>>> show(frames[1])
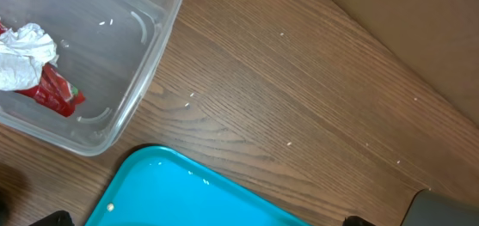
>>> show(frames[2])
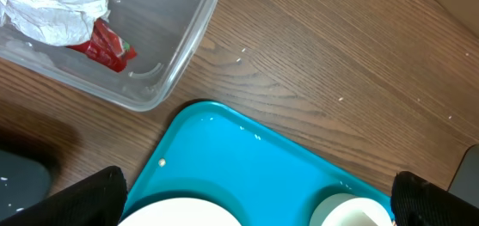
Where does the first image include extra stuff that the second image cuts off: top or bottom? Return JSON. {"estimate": "top"}
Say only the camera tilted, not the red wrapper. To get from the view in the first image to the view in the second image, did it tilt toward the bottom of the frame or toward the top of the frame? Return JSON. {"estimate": "toward the bottom of the frame"}
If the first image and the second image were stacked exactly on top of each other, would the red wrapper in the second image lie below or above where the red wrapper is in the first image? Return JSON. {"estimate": "above"}
